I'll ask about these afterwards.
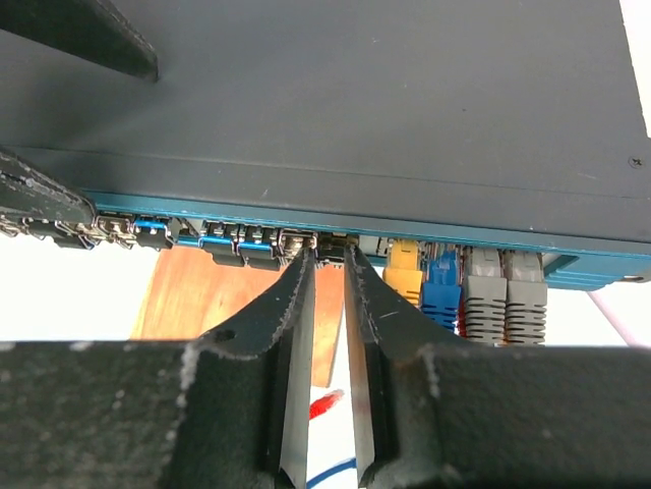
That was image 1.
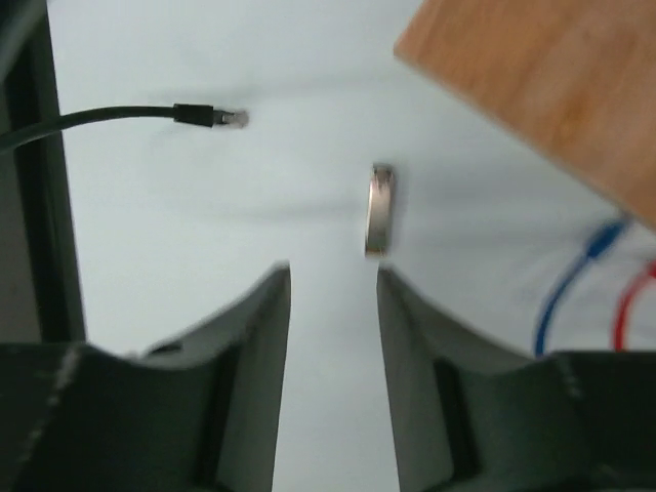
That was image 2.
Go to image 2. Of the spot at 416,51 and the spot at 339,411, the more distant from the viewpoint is the spot at 339,411.
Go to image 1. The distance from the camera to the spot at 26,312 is 451 millimeters.
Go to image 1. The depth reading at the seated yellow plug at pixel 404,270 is 143 millimeters.
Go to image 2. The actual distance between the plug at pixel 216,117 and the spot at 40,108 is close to 136 millimeters.
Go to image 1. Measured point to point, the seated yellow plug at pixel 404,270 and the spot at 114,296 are 415 millimeters apart.
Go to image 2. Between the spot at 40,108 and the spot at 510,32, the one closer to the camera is the spot at 510,32.
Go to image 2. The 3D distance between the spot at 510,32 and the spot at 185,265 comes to 260 millimeters.
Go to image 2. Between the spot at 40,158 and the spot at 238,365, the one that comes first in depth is the spot at 238,365.
